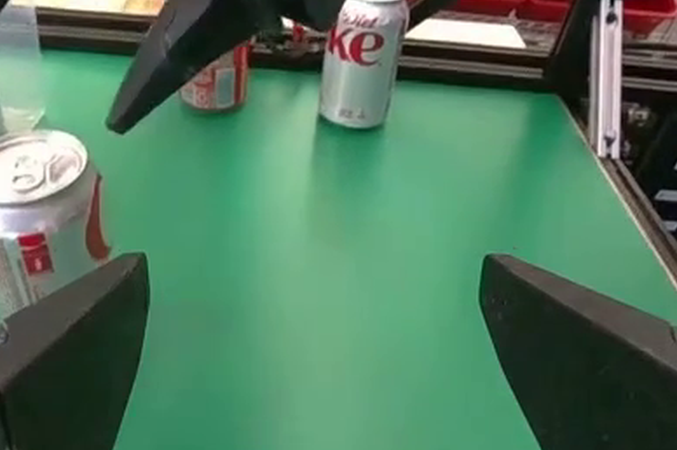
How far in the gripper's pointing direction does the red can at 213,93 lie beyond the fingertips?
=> 40.1 cm.
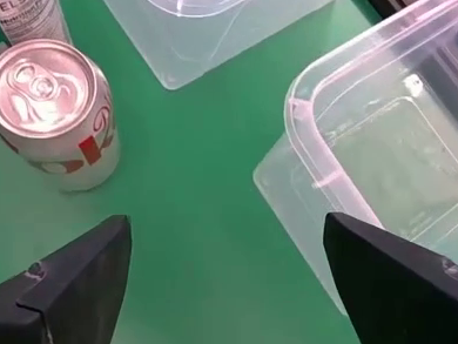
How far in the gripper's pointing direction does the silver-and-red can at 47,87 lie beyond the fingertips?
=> 10.1 cm.
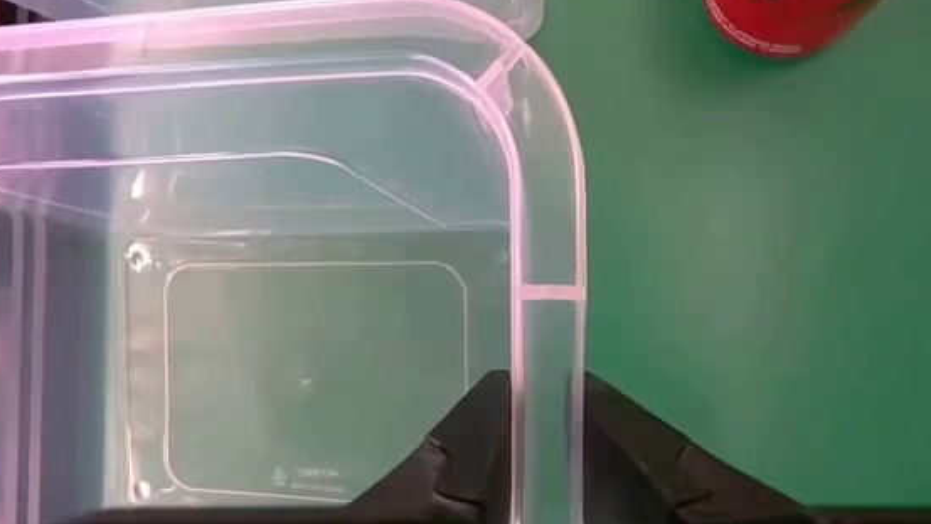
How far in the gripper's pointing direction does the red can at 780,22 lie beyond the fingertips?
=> 11.2 cm.
